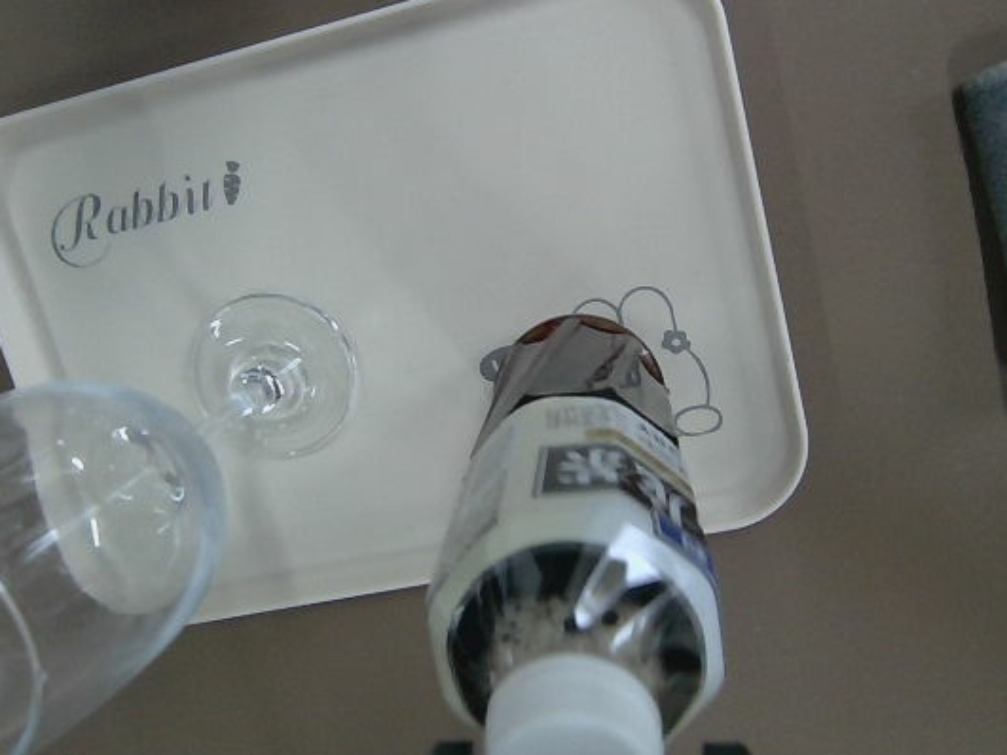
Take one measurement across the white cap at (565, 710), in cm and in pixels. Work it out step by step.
True span ≈ 3.0 cm
Endpoints: (488, 710), (657, 710)
Span in pixels = 657 - 488 = 169 px
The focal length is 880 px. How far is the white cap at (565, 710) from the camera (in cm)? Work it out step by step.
Depth = focal length · true span / span in pixels = 880 · 3.0 / 169 = 15.6 cm
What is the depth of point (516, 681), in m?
0.152
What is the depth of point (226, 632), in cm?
39.2
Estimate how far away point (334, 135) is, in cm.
33.9
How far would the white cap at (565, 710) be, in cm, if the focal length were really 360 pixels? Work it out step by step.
Depth = focal length · true span / span in pixels = 360 · 3.0 / 169 = 6.4 cm
